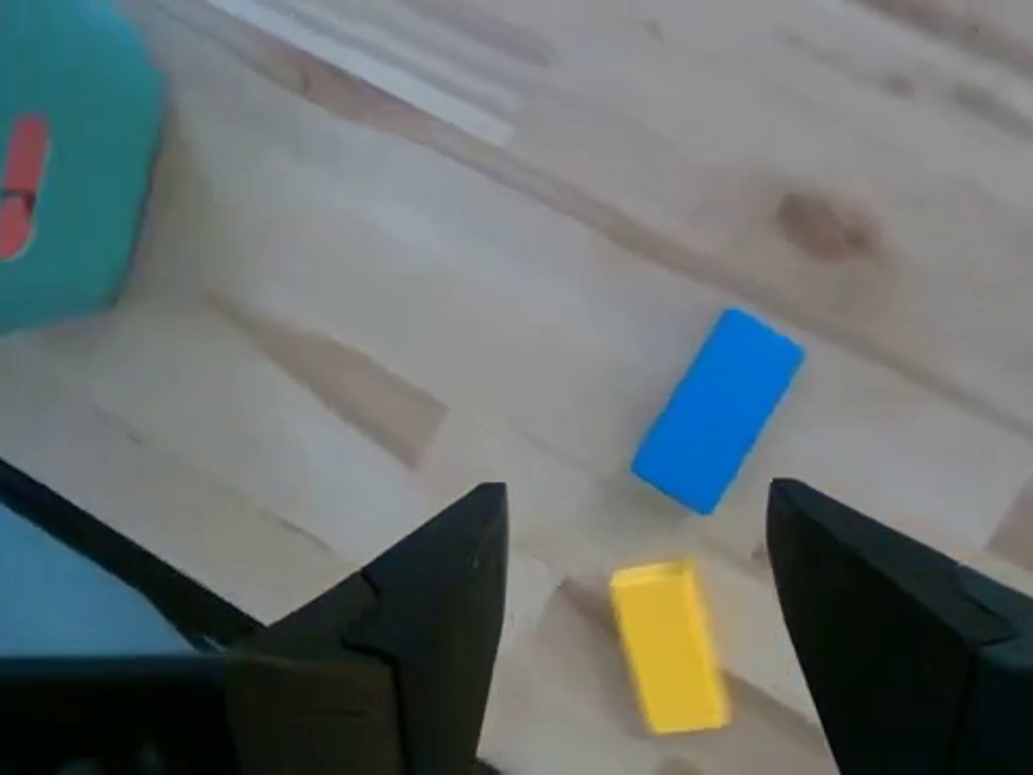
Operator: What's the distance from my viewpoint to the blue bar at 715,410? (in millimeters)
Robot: 231 mm
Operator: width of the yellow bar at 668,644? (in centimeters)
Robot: 3.3 cm
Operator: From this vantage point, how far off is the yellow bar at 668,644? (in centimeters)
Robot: 25.1 cm
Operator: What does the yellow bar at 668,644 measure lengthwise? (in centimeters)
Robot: 6.3 cm
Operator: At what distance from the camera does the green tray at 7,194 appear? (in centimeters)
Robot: 21.8 cm
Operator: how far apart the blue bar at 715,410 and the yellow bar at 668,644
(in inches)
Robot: 3.5 in
